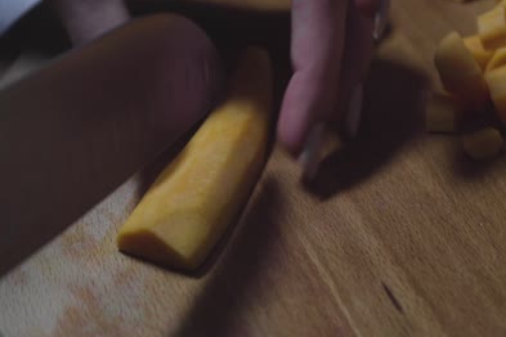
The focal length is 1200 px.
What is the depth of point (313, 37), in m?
0.50
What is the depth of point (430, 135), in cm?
52.8
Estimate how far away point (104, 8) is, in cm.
53.0
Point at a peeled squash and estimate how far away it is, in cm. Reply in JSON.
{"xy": [205, 176], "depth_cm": 49.4}
